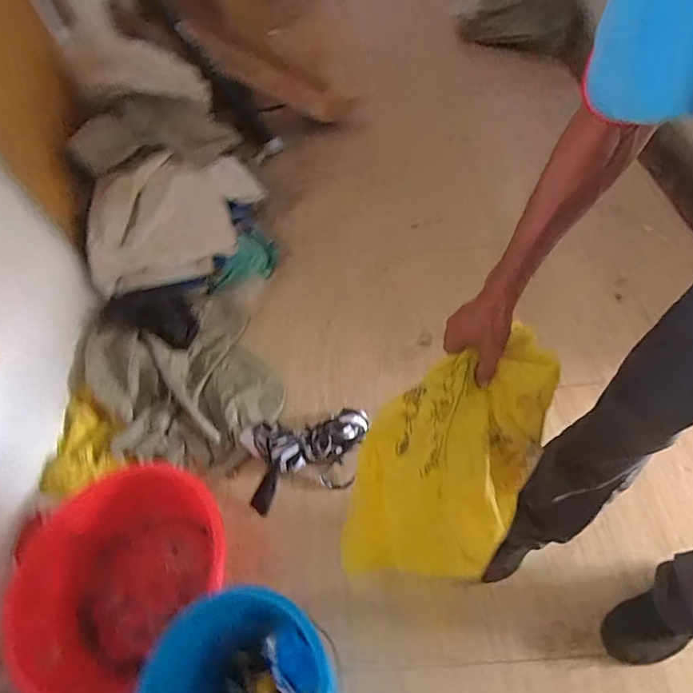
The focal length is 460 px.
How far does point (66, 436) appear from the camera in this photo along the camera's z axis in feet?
4.151

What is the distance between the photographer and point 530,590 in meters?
0.986

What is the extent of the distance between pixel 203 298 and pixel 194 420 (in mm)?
438

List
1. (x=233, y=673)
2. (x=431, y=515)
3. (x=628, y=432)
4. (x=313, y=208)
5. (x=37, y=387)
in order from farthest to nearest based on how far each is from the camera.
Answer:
1. (x=313, y=208)
2. (x=37, y=387)
3. (x=233, y=673)
4. (x=431, y=515)
5. (x=628, y=432)

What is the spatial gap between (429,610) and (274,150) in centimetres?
180.9

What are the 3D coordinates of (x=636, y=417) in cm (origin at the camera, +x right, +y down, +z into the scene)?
(35.9, 8.8, 56.2)

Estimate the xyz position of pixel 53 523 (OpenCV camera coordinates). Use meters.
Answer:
(-0.703, 0.426, 1.104)

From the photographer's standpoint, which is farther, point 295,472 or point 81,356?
point 81,356

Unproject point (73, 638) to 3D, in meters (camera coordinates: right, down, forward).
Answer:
(-0.613, 0.654, 1.034)

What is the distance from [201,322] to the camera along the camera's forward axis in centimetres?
148.4

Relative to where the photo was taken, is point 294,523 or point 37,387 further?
point 37,387

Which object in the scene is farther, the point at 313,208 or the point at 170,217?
the point at 313,208

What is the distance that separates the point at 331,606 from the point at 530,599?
428 millimetres

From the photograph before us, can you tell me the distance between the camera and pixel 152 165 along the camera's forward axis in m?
1.482

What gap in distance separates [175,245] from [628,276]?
1.418 metres

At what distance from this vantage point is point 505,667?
0.902m

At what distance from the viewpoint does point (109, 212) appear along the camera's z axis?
4.849 feet

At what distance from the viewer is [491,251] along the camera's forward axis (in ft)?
5.046

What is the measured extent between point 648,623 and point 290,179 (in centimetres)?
181.2

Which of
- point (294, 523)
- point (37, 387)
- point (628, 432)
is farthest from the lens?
point (37, 387)

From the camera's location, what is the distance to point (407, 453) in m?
0.606

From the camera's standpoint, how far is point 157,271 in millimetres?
1447

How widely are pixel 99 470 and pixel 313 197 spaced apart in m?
1.294
